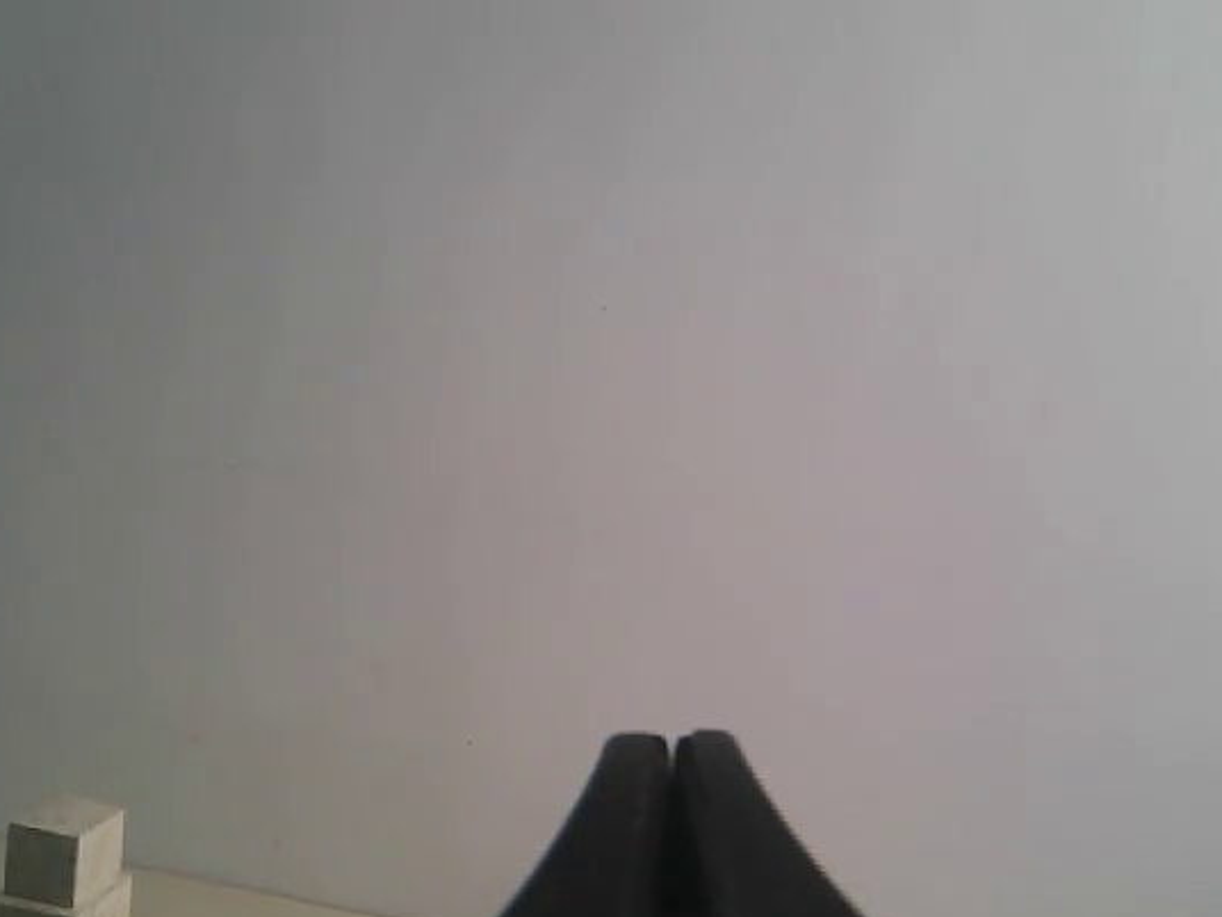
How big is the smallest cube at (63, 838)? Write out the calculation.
Physical size ≈ 5.9 cm
Edge pixels: (63, 797), (63, 906)
Size in pixels = 906 - 797 = 109 px
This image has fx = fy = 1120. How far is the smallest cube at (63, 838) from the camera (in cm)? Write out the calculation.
Distance = focal length × physical size / size in pixels = 1120 × 5.9 / 109 = 60.6 cm
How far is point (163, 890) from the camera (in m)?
0.958
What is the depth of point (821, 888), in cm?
8.4
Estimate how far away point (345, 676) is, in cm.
94.2
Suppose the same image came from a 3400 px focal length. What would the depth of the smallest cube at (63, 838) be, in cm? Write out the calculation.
Distance = focal length × physical size / size in pixels = 3400 × 5.9 / 109 = 184.0 cm
